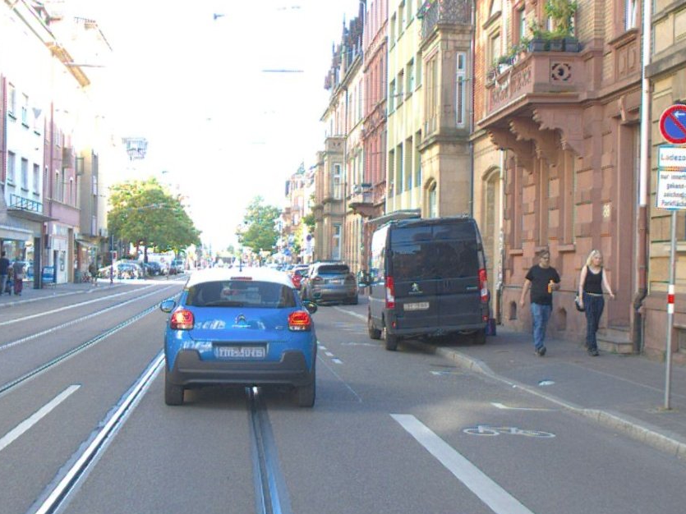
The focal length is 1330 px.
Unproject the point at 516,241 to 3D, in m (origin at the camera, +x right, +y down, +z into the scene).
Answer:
(4.37, -0.37, 33.96)

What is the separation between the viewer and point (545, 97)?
26.1 metres

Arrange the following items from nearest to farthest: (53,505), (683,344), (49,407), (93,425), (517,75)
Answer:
1. (53,505)
2. (93,425)
3. (49,407)
4. (683,344)
5. (517,75)

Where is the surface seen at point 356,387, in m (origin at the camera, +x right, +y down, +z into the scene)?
(0.18, 1.64, 17.54)

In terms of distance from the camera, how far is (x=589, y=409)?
1547cm

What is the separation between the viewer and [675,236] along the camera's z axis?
21.5m

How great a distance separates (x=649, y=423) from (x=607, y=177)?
500 inches

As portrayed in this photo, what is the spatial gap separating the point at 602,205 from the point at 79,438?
16.0m

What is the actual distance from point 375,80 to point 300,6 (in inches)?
1733

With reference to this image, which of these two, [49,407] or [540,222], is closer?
[49,407]

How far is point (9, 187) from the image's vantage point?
63.3 metres

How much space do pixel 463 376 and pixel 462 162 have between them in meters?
19.8

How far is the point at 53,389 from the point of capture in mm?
16113

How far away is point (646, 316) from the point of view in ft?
74.1

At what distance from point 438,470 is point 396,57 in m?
47.8

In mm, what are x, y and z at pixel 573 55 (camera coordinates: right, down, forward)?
(4496, -3749, 26274)

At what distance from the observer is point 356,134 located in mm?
76718

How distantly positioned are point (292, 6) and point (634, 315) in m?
7.83

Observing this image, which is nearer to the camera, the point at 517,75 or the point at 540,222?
the point at 517,75

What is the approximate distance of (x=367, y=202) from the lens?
213 ft

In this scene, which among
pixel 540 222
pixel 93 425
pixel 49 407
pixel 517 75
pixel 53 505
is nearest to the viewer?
pixel 53 505

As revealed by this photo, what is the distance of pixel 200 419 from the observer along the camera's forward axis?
13288 mm
